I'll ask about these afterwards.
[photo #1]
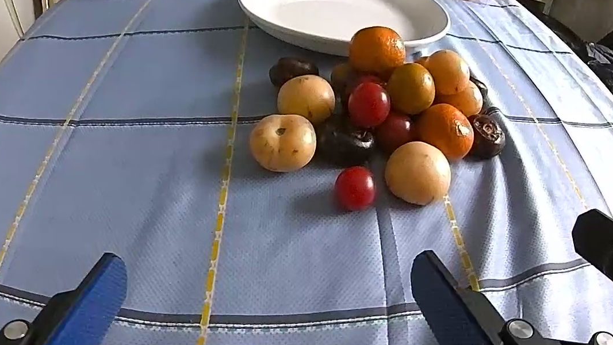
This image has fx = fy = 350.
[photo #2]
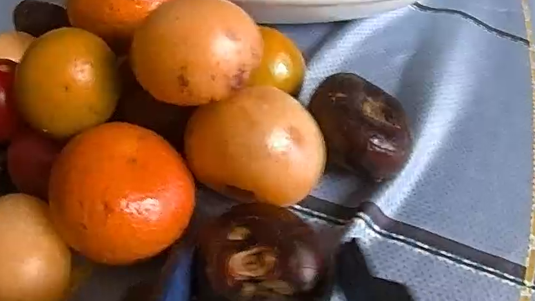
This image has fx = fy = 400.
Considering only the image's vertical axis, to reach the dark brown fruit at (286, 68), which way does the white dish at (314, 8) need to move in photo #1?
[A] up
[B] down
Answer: [B]
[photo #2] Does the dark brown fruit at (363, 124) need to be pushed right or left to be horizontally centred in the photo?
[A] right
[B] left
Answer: [B]
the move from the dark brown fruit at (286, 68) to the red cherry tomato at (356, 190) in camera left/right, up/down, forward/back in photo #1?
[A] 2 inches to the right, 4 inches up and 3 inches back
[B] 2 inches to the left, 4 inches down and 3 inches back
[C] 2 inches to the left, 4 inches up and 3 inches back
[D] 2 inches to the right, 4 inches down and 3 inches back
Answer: [D]
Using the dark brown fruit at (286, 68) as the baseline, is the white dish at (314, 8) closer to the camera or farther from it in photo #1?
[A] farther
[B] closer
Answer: [A]
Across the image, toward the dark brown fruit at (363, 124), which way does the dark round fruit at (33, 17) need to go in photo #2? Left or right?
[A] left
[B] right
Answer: [B]
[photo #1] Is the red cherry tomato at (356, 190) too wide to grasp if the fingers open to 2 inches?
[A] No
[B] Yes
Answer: [A]
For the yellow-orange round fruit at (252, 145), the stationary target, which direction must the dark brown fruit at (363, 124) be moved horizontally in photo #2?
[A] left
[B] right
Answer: [A]
